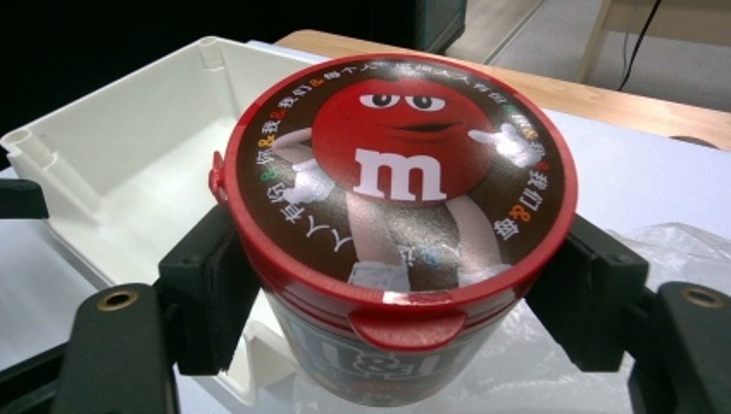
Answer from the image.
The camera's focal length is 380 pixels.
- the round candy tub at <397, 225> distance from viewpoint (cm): 6
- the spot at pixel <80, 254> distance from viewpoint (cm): 26
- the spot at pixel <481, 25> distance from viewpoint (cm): 209
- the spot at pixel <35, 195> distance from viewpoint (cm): 22
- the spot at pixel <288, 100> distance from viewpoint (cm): 8
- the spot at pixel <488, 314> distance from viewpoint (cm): 6
